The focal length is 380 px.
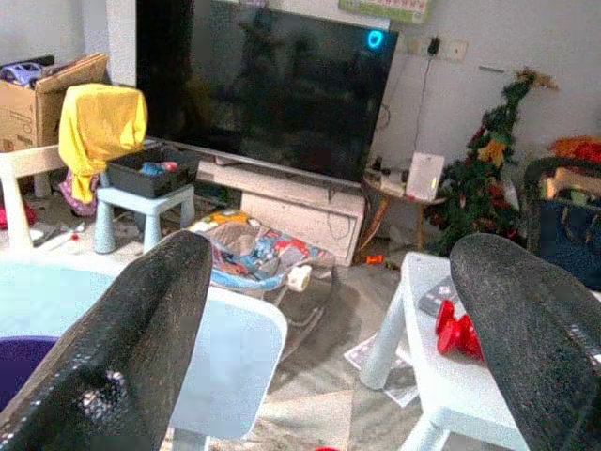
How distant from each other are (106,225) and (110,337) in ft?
5.308

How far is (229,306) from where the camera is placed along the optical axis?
17.10 inches

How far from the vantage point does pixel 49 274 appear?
446mm

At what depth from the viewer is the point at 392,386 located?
1.169 meters

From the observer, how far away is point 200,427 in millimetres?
472

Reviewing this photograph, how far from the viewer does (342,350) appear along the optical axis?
1.278 m

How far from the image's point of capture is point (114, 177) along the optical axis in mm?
1438

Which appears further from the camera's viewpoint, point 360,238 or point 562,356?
point 360,238

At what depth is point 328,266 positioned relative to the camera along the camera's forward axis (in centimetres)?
135.7

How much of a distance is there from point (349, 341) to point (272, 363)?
0.935 m

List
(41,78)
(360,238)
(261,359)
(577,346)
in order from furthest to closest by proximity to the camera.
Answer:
(360,238)
(41,78)
(261,359)
(577,346)

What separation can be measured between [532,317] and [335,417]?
3.626ft

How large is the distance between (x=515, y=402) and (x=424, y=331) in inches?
27.18

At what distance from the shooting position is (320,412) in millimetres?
1048

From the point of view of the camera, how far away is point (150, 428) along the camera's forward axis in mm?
67

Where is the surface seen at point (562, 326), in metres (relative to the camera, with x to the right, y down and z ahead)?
(0.044, 0.017, 0.063)

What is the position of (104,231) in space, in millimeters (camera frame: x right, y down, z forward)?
(-773, 39, 1507)

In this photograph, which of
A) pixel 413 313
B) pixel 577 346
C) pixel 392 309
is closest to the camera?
pixel 577 346

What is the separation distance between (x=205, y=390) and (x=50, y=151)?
1354mm

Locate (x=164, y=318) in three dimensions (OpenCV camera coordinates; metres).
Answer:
(-0.024, 0.017, 0.068)

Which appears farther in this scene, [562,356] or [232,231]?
[232,231]

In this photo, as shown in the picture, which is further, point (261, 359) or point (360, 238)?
point (360, 238)
